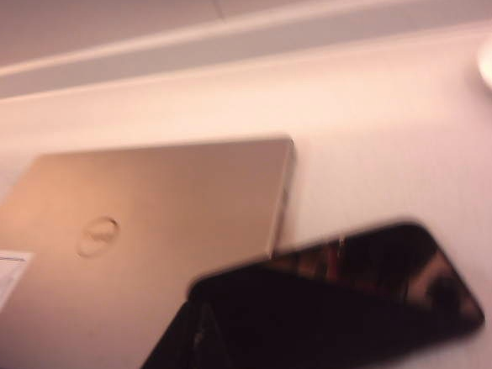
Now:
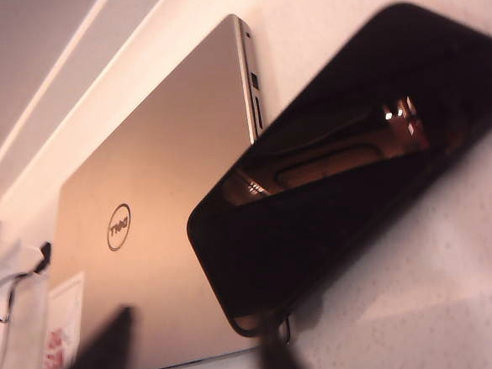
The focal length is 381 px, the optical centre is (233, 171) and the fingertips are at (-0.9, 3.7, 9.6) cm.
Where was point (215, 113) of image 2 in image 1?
[243, 203]
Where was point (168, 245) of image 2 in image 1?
[149, 287]
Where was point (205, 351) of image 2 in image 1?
out of view
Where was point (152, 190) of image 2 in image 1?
[152, 227]
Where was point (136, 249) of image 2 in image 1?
[110, 269]
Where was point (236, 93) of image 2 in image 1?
[269, 201]
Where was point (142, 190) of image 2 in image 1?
[142, 221]
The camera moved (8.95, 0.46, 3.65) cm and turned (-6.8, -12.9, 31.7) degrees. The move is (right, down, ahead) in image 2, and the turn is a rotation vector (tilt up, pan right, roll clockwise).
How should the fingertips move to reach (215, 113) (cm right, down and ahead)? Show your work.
In image 1: (243, 203)
Lens distortion: small
With the camera's turn undone = (243, 203) rotated by (6.8, 12.9, -31.7) degrees = (330, 126)
Disparity in x = 330 - 215 = 115 px
Pixels from centre = 330 - 233 = 97 px
Depth = (focal length × move right - pixels from centre × move ahead) / disparity = (381 × 8.95 - 97 × 3.65) / 115 = (3409.95 - 354.05) / 115 = 3055.9 / 115 = 26.6 cm
Right of the camera = (x - centre x) × depth / focal length = (215 - 233) × 26.6 / 381 = -1.3 cm
Down from the camera = (y - centre y) × depth / focal length = (113 - 171) × 26.6 / 381 = -4.0 cm
Offset = (right, down, depth) - fingertips = (-1.3, -4.0, 26.6) - (-0.9, 3.7, 9.6) = (-0.4, -7.7, 17.0) cm
Between the fingers? no
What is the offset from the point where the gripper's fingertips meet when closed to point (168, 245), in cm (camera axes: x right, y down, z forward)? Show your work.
In image 1: (149, 287)
Lens distortion: small
With the camera's turn undone = (149, 287) rotated by (6.8, 12.9, -31.7) degrees = (292, 243)
Disparity in x = 292 - 168 = 124 px
Pixels from centre = 292 - 233 = 59 px
Depth = (focal length × move right - pixels from centre × move ahead) / disparity = (381 × 8.95 - 59 × 3.65) / 124 = (3409.95 - 215.35) / 124 = 3194.6 / 124 = 25.8 cm
Right of the camera = (x - centre x) × depth / focal length = (168 - 233) × 25.8 / 381 = -4.4 cm
Down from the camera = (y - centre y) × depth / focal length = (245 - 171) × 25.8 / 381 = 5.0 cm
Offset = (right, down, depth) - fingertips = (-4.4, 5.0, 25.8) - (-0.9, 3.7, 9.6) = (-3.5, 1.3, 16.2) cm
Between the fingers? no
